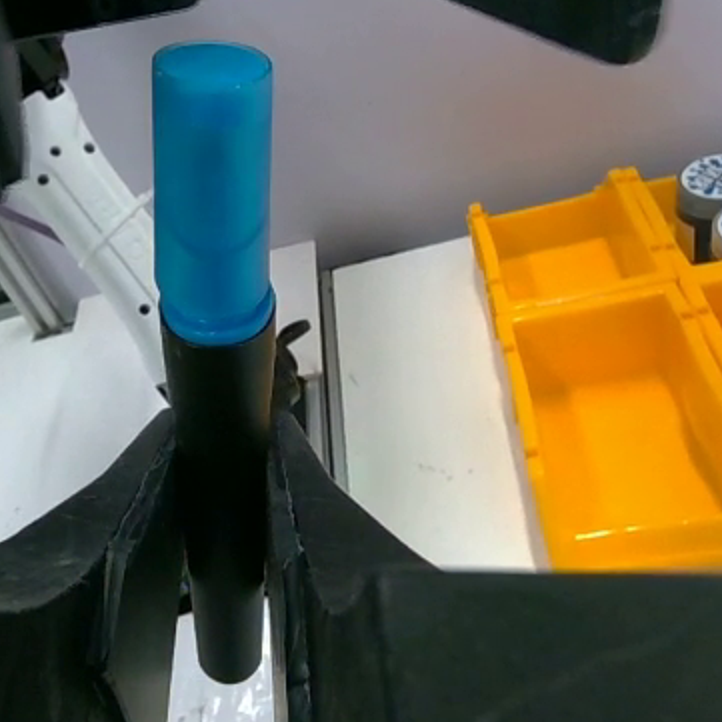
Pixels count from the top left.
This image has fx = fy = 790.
Input: For my lab report, what is the width of the blue cap? In cm, please. Use a full sentence.
Output: To grasp the blue cap, the gripper must open about 1.5 cm.
Input: Next: overall length of the blue cap. In cm, please. Use a full sentence.
Output: Tip to tip, the blue cap measures about 3.9 cm.
Input: How much distance separates the camera from the blue cap? In cm, please. Use a full sentence.
Output: From the lens, the blue cap is about 9.0 cm away.
